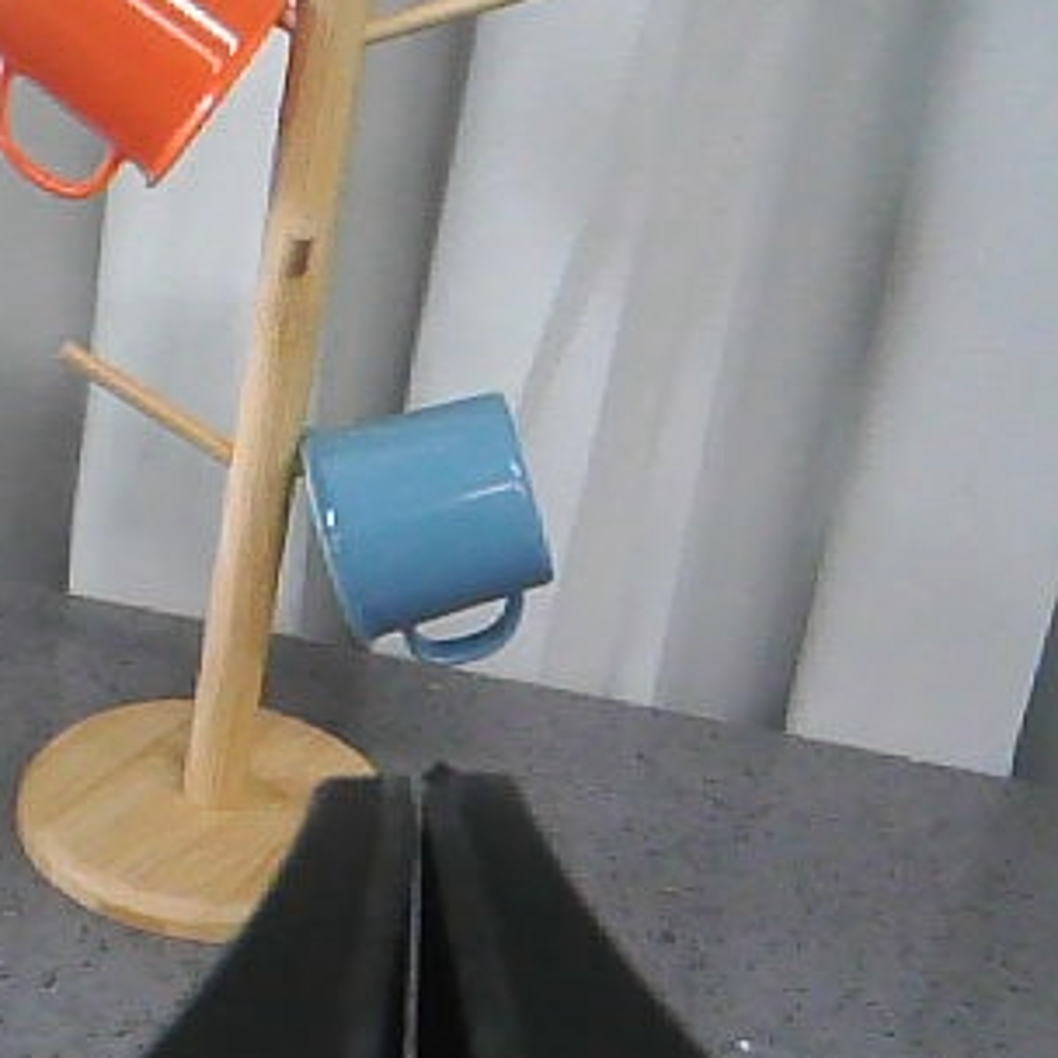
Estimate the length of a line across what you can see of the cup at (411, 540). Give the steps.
Physical size ~ 6.7 cm
Endpoints: (329, 564), (533, 507)
Size in pixels = sqrt((533 - 329)**2 + (564 - 507)**2) = 212 px
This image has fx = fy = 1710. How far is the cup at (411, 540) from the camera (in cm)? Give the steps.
Depth = focal length * physical size / size in pixels = 1710 * 6.7 / 212 = 54.0 cm
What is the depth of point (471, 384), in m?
0.695
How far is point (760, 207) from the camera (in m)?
0.657
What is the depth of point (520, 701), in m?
0.717
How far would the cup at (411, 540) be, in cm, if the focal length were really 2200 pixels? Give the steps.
Depth = focal length * physical size / size in pixels = 2200 * 6.7 / 212 = 69.5 cm
